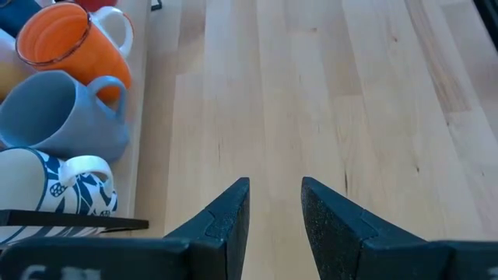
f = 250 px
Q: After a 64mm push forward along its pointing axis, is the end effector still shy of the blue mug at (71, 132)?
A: yep
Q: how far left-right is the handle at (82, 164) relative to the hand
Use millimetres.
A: left by 162mm
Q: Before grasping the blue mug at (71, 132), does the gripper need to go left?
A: yep
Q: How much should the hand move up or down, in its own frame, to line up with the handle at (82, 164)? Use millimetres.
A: down by 39mm
